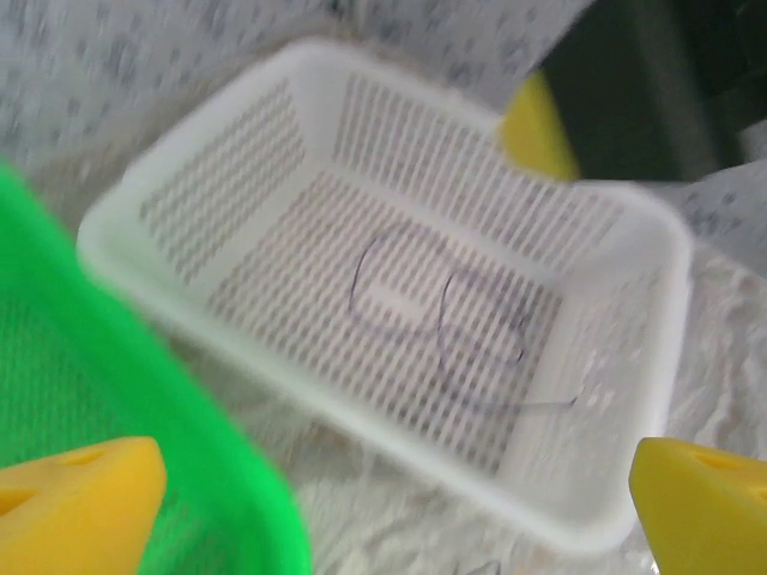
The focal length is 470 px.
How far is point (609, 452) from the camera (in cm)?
26.3
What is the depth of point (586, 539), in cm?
22.7
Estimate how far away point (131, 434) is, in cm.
30.9
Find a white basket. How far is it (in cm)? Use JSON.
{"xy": [331, 227], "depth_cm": 41.7}
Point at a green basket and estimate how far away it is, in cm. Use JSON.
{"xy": [86, 376], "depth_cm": 32.3}
